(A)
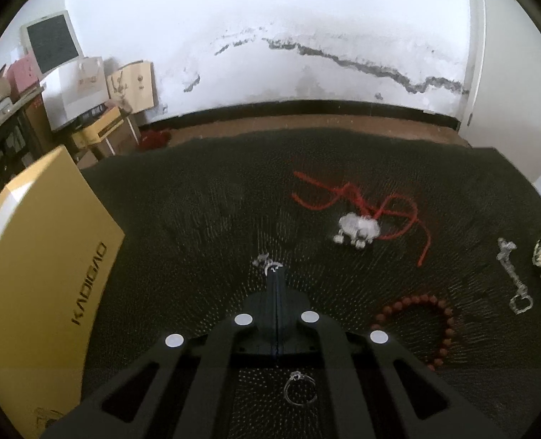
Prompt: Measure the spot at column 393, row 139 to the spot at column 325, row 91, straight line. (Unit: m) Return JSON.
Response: {"result_m": 1.194}

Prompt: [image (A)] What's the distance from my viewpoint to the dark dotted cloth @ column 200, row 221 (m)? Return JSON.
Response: {"result_m": 0.186}

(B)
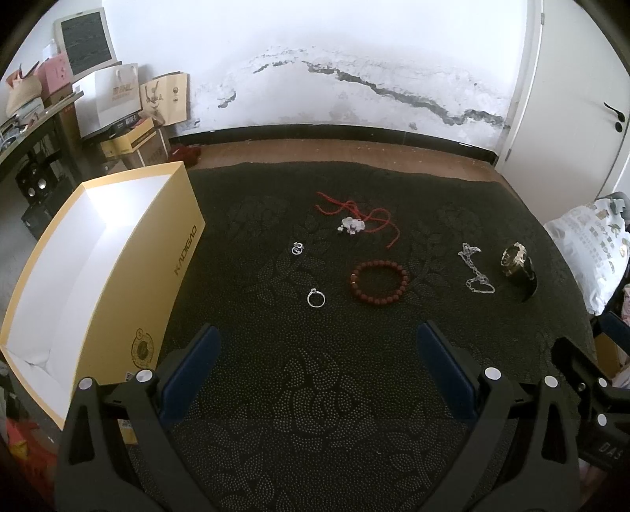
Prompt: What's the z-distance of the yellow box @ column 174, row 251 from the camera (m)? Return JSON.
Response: {"result_m": 0.246}

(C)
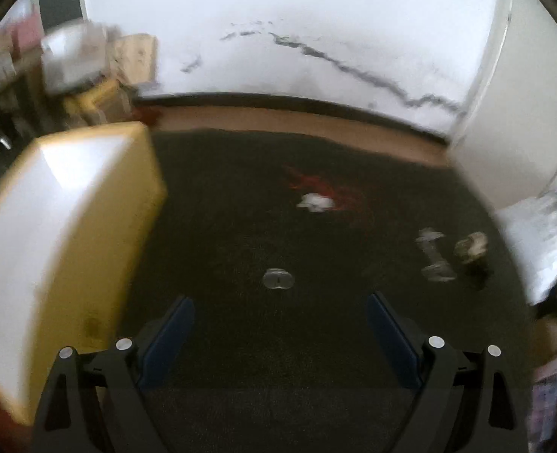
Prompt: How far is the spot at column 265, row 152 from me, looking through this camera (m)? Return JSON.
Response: {"result_m": 0.367}

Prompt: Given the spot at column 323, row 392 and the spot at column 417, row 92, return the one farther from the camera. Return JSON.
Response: {"result": "spot at column 417, row 92"}

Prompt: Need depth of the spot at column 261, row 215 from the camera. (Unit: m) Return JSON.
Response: {"result_m": 0.285}

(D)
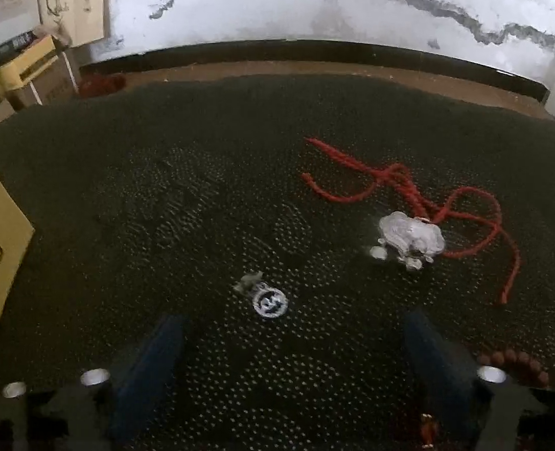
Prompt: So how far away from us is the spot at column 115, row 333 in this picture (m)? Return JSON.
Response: {"result_m": 0.118}

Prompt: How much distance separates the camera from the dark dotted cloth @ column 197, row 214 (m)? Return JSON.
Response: {"result_m": 0.157}

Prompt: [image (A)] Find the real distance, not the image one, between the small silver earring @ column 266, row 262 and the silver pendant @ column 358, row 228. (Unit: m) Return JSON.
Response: {"result_m": 0.073}

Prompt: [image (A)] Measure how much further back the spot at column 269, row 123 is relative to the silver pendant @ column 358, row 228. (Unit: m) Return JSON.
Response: {"result_m": 1.128}

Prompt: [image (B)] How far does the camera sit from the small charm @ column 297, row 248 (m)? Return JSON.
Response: {"result_m": 0.302}

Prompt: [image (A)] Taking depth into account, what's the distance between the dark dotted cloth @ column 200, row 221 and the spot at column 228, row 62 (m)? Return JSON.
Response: {"result_m": 1.322}

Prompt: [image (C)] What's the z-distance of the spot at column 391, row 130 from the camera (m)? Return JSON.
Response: {"result_m": 1.491}

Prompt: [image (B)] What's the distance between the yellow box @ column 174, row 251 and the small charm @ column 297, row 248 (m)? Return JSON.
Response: {"result_m": 0.151}

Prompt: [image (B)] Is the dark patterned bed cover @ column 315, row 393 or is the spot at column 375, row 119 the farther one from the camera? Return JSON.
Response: {"result": "spot at column 375, row 119"}

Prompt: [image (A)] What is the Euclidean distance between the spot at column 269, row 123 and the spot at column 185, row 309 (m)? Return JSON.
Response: {"result_m": 1.330}

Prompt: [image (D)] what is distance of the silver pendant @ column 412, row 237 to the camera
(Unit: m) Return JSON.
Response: {"result_m": 0.135}

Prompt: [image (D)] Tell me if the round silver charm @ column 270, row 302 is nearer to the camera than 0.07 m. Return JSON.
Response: {"result": false}

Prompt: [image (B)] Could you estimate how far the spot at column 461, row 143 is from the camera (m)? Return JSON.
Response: {"result_m": 1.402}

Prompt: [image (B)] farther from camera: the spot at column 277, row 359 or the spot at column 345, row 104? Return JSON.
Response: {"result": "spot at column 345, row 104"}

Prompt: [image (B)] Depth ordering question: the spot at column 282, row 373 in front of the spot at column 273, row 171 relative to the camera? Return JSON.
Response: {"result": true}

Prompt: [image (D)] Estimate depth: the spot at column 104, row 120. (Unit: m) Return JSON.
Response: {"result_m": 0.223}

